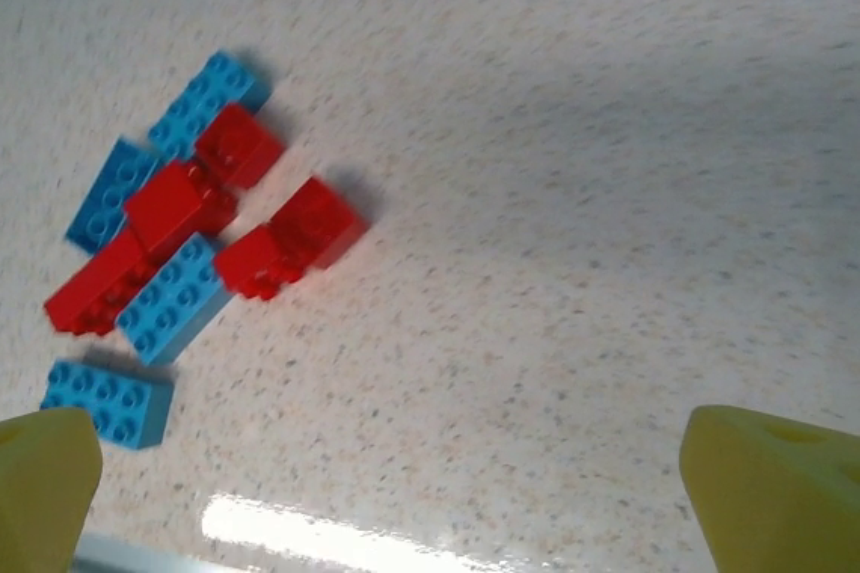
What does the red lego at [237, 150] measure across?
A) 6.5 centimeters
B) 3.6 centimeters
B
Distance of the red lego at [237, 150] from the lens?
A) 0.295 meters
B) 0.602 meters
A
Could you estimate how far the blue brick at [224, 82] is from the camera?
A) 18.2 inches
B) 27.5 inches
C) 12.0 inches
C
